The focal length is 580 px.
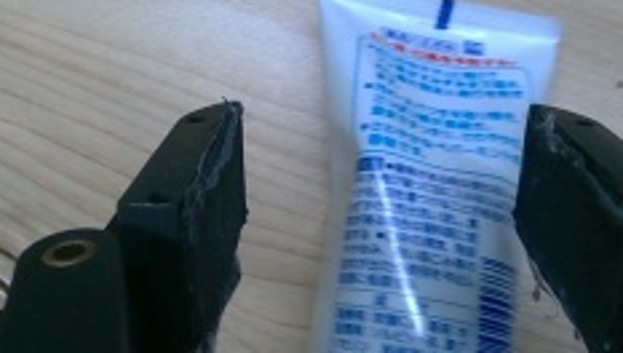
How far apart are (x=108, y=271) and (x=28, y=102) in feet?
0.35

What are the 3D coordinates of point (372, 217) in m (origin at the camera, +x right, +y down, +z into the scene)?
(0.012, 0.008, 0.109)

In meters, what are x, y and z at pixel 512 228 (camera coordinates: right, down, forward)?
(0.037, 0.009, 0.106)

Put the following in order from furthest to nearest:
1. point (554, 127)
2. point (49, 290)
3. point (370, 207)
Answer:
point (370, 207), point (554, 127), point (49, 290)

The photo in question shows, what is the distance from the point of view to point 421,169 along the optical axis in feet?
0.37

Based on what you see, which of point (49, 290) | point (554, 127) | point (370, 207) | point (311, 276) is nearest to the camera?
point (49, 290)

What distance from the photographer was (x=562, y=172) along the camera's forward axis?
0.08 metres

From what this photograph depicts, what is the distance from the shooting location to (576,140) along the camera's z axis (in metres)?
0.08

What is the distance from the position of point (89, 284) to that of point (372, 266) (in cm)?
5.5

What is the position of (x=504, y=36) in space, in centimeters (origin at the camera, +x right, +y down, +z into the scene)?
(4.3, -3.1, 12.6)

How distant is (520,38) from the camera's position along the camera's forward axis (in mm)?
126

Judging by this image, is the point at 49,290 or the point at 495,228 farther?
the point at 495,228

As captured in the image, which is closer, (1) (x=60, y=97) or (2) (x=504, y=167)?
(2) (x=504, y=167)

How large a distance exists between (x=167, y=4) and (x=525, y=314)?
121 mm

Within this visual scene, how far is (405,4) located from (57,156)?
0.312ft

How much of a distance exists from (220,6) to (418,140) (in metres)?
0.07

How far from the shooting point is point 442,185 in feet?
0.37

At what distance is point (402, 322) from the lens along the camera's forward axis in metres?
0.10

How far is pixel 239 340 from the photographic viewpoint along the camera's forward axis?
13.9 cm

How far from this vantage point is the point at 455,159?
0.12m

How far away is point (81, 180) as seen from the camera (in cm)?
14.9

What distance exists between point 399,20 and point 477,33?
0.063ft

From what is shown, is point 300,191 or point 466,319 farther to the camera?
point 300,191
